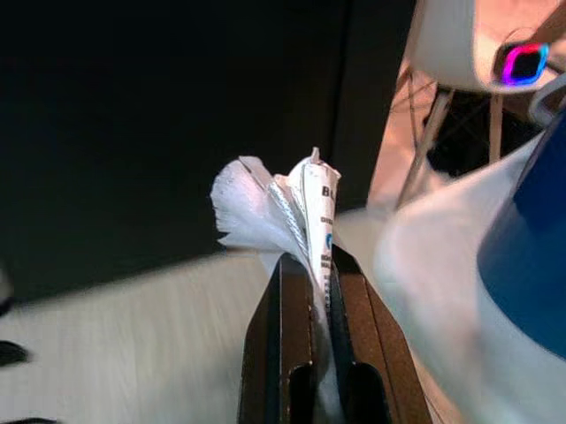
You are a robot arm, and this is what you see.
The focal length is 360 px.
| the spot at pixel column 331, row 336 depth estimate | 7 cm |
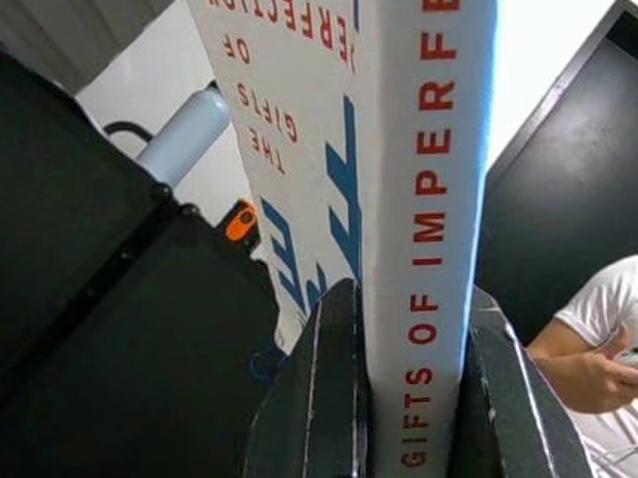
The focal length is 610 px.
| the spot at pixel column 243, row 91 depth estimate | 16 cm |
